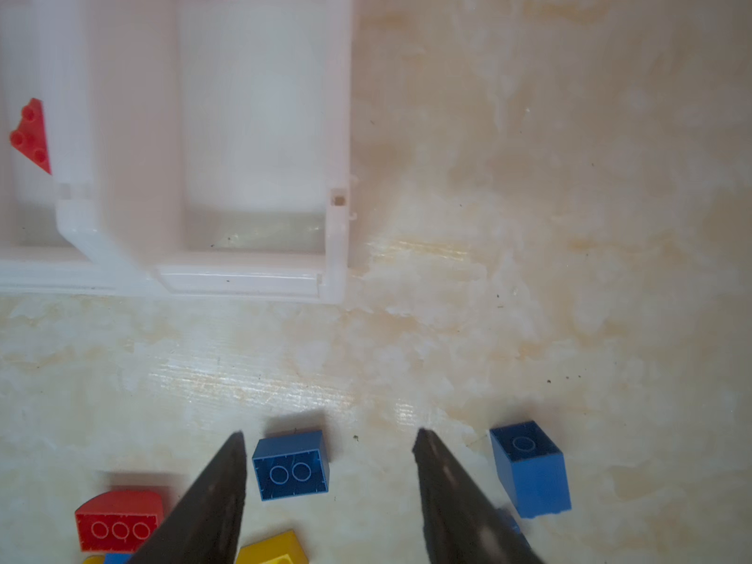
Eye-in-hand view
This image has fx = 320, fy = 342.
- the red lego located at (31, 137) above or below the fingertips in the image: above
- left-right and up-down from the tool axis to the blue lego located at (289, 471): 2.6 centimetres to the left, then 12.7 centimetres down
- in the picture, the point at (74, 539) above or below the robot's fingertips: below
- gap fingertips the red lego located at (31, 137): 24.0 centimetres
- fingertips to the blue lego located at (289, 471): 15.0 centimetres
